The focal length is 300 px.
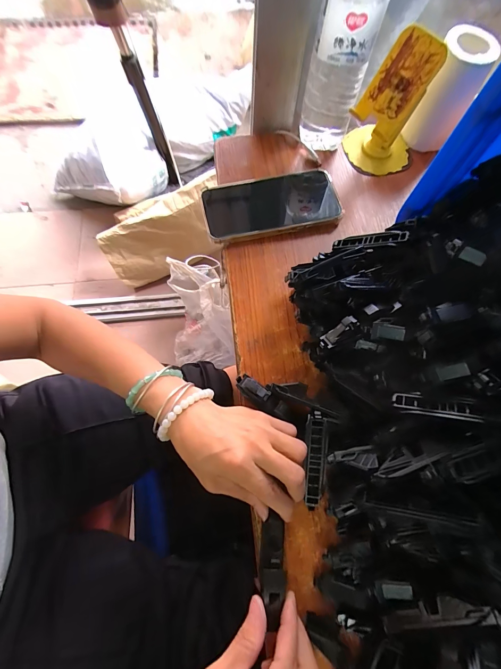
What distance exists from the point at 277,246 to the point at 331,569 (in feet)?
1.064

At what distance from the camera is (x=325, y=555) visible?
0.257 m

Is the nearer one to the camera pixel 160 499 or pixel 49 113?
pixel 160 499

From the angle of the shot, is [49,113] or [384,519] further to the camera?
[49,113]

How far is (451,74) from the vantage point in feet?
1.187

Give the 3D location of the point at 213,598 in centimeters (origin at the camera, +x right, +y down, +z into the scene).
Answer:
(-4.8, 34.2, 39.2)

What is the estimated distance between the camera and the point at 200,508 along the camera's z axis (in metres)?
0.458

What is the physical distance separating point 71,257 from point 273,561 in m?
1.164

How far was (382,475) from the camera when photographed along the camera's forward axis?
0.764ft

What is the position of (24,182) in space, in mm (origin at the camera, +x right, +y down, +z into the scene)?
(-857, -576, 1146)

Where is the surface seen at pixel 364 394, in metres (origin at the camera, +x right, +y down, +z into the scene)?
(0.101, 0.054, 0.268)

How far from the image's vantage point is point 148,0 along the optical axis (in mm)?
1526

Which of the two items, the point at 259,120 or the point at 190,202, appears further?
the point at 190,202

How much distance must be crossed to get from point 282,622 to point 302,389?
0.571 feet

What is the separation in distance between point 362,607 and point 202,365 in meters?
0.356

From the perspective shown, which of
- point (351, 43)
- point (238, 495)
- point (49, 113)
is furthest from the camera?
point (49, 113)

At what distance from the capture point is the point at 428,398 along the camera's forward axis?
23.6cm

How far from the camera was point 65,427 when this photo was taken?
377 millimetres

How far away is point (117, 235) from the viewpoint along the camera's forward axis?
87.4 cm

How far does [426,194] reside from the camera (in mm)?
302

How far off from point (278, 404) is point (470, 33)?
482 mm

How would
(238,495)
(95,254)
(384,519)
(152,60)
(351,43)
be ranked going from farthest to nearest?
(152,60), (95,254), (351,43), (238,495), (384,519)

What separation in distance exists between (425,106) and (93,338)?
1.616 ft
